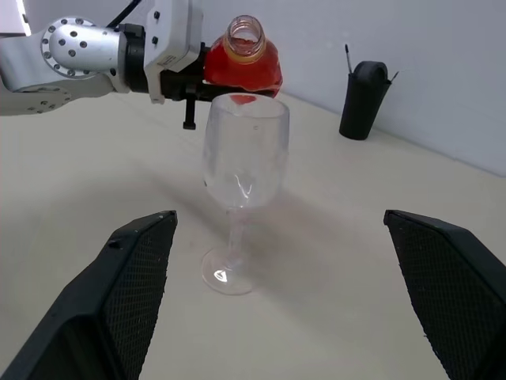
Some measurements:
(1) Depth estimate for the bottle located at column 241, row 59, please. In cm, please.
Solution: about 24.8cm
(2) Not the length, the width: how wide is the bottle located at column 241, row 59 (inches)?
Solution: about 2.2in
